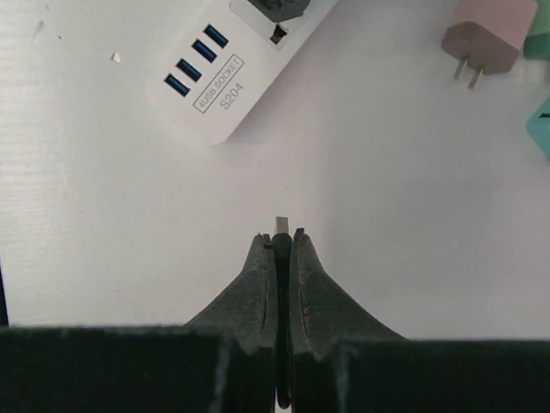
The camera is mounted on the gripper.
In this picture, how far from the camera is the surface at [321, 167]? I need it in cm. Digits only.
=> 28
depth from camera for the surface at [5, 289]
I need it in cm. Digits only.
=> 25
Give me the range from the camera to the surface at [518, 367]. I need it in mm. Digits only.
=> 33
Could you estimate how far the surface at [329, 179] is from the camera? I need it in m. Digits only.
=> 0.28
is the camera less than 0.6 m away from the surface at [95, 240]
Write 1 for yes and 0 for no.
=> 1
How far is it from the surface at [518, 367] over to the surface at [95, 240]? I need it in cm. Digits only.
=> 26
